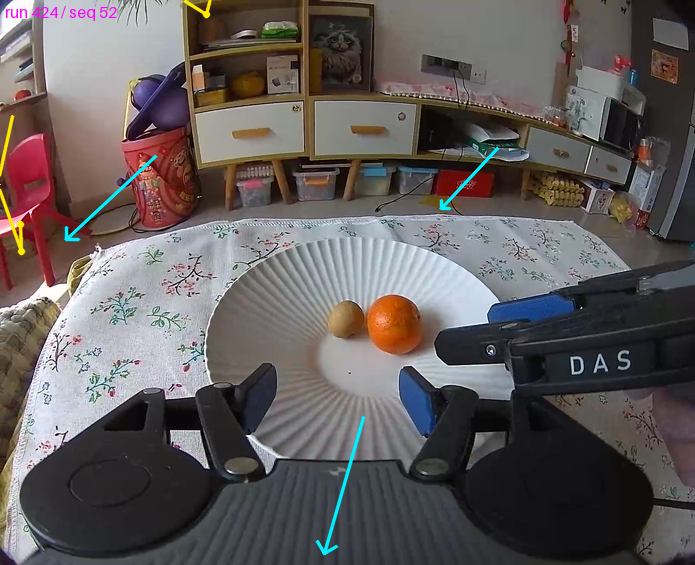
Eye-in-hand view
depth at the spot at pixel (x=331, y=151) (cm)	103.9
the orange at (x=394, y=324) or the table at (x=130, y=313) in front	orange
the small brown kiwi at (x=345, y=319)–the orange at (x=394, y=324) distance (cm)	4.2
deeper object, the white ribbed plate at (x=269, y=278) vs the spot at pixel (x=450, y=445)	white ribbed plate at (x=269, y=278)
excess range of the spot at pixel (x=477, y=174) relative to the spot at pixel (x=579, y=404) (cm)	102.2
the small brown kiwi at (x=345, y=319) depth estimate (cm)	23.2
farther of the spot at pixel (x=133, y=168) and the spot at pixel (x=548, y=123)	spot at pixel (x=548, y=123)
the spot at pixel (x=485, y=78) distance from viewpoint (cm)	113.9
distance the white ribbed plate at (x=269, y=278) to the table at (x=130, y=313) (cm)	14.0
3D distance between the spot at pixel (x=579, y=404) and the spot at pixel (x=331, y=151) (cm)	105.2
